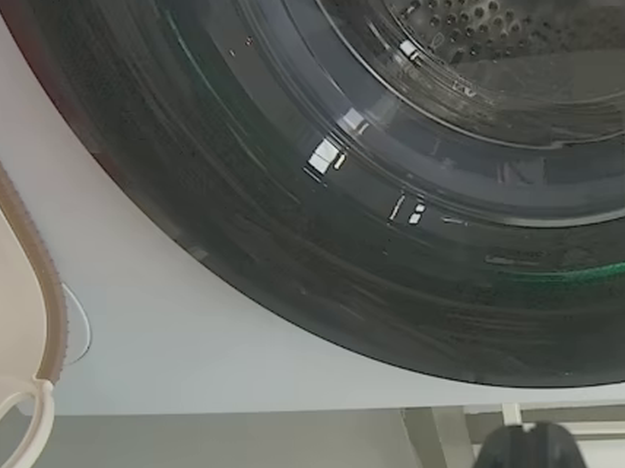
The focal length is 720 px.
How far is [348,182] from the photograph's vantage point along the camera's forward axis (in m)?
0.430

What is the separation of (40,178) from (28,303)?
0.082 meters

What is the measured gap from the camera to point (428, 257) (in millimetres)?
428

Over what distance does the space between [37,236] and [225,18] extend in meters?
0.182

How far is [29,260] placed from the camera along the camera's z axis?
48.9cm

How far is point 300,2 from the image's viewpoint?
0.400m

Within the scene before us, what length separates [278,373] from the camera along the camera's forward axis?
471mm

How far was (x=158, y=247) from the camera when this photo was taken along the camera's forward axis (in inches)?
18.15

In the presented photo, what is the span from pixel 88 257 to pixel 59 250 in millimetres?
20

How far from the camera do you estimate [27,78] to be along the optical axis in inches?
17.58

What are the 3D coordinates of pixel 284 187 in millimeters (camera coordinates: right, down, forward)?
(-13, -25, 428)

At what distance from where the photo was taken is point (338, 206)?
0.431 meters

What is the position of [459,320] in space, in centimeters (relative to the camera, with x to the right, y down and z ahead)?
(8.4, 4.9, 41.8)

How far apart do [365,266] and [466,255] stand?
0.059 meters

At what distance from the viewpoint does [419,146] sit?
1.396ft

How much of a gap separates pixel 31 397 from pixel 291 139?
24.3cm

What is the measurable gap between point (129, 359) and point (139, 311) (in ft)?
0.139

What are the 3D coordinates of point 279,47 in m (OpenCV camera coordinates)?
(-0.013, -0.094, 0.408)
